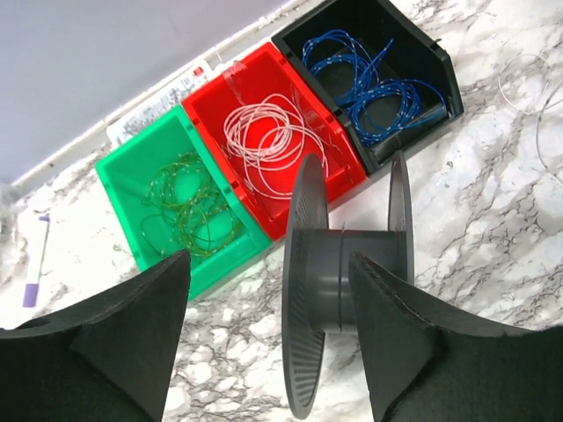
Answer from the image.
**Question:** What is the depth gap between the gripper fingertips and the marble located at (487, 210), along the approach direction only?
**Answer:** 5.9 in

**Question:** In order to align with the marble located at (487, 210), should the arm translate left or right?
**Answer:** right

